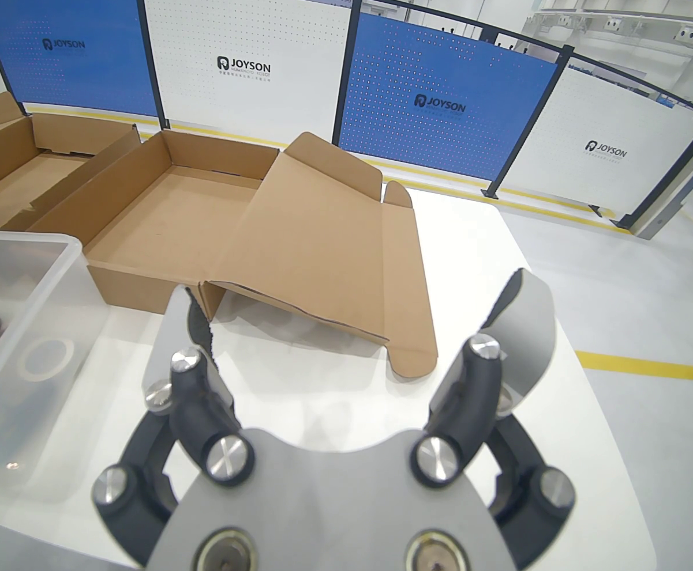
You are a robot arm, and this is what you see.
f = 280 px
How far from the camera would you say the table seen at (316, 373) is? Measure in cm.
29.1 centimeters
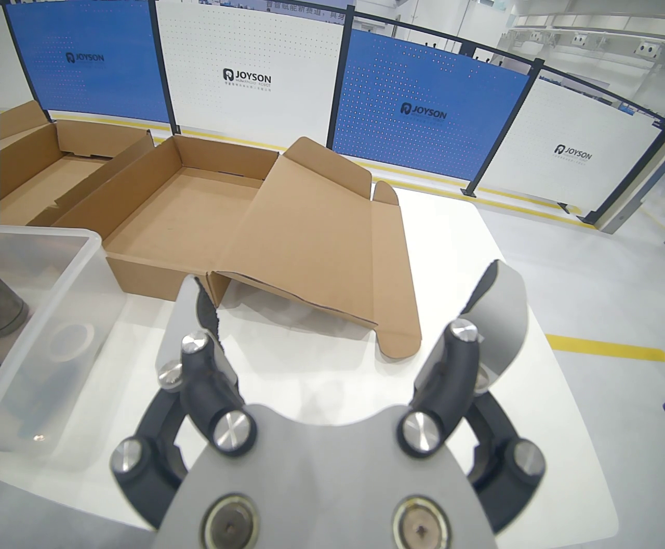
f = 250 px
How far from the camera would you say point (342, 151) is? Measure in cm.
241.9 centimeters
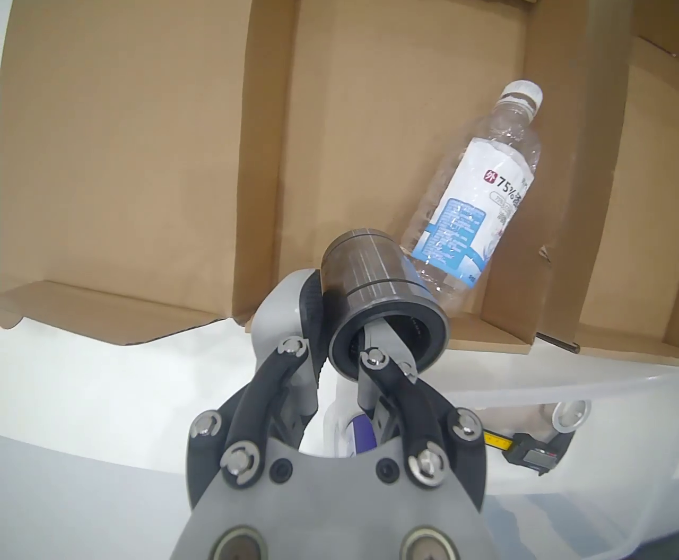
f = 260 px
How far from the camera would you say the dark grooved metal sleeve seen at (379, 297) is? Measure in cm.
10.8 centimeters
